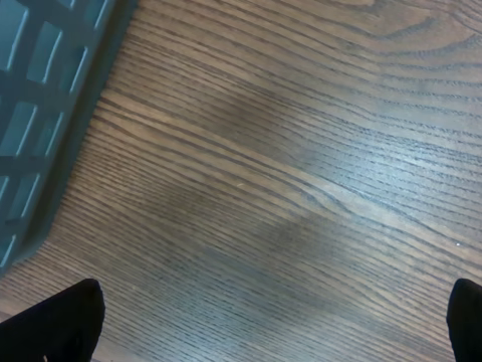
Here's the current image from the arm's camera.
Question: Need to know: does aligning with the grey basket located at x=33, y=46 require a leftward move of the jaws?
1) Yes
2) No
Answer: 1

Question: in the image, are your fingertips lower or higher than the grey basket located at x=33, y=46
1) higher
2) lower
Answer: 2

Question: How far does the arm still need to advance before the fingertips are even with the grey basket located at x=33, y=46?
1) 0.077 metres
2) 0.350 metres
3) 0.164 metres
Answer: 1

